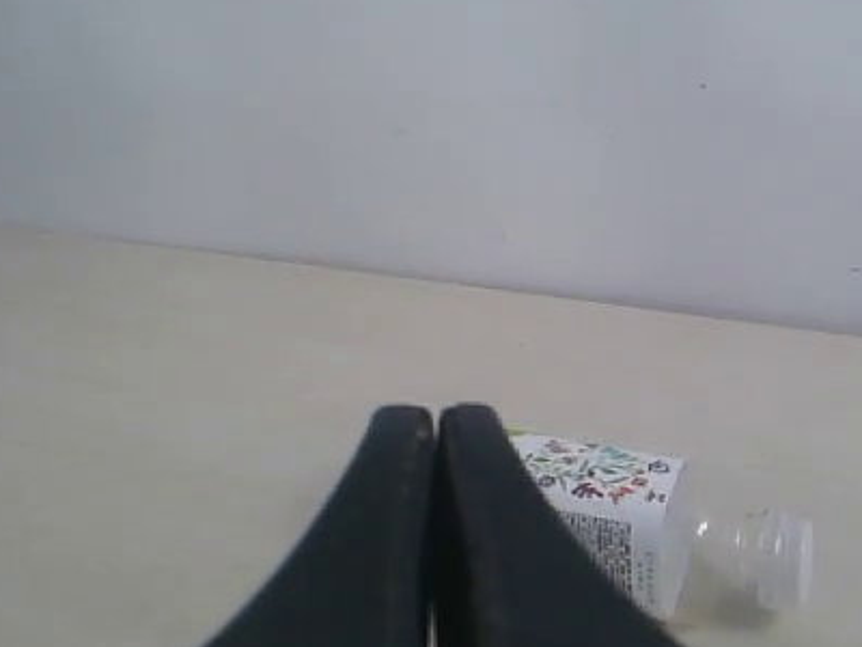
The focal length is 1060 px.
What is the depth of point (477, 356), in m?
0.73
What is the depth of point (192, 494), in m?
0.62
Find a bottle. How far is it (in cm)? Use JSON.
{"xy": [694, 563], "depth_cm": 52.0}
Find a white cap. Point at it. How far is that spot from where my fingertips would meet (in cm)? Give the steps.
Where the fingertips would meet: pixel (443, 484), depth ≈ 12.0 cm
White cap: pixel (785, 535), depth ≈ 46.4 cm
Forward = object depth − fingertip depth = 46.4 − 12.0 = 34.4 cm
Right of the fingertips ≈ 15.3 cm
Down from the fingertips ≈ 11.8 cm
Total distance = √(forward² + right² + down²) = √(34.4² + 15.3² + 11.8²) = 39.5 cm
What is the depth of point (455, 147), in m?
0.78
